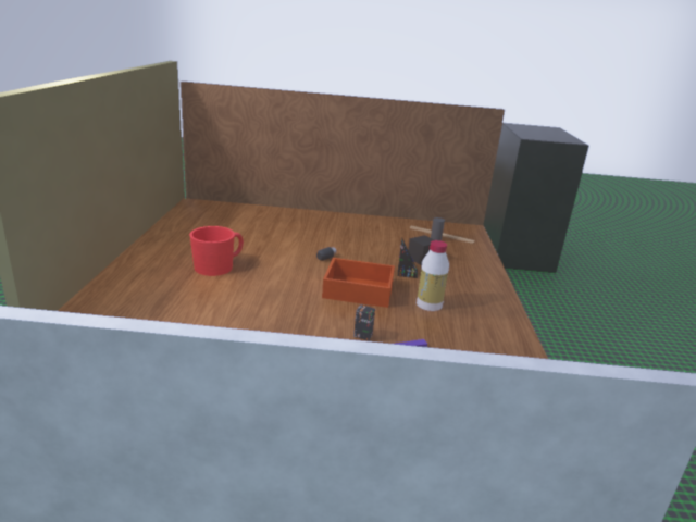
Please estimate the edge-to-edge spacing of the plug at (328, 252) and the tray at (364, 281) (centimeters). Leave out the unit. 6.4
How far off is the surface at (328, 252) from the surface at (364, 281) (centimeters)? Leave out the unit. 12.4
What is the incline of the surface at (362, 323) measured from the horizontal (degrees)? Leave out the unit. 90
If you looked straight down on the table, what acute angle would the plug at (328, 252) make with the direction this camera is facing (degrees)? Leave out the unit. 40
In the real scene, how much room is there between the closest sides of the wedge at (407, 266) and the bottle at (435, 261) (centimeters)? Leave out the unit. 8.6
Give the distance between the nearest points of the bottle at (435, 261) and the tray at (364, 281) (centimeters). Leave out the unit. 5.3
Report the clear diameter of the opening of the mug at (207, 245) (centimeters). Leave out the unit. 7.9
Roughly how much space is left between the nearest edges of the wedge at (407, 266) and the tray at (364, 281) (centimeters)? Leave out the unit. 3.9
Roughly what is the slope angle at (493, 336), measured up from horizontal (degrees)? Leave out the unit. 0
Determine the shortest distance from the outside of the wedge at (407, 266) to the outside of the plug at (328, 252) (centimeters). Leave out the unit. 14.1
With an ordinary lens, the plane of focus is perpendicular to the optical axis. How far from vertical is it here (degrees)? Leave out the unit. 24
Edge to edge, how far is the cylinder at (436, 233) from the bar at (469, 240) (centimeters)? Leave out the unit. 2.8
